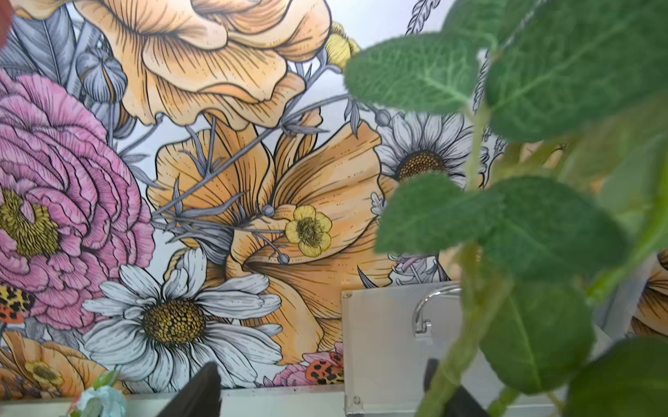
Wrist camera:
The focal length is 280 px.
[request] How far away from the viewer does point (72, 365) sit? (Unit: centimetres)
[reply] 43.7 centimetres
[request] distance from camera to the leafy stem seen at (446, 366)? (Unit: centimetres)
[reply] 8.6 centimetres
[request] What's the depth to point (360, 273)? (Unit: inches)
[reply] 14.4 inches
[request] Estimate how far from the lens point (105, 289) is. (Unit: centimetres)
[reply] 37.9 centimetres
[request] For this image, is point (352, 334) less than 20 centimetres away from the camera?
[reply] no
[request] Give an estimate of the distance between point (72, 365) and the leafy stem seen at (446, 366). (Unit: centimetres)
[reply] 62.9 centimetres
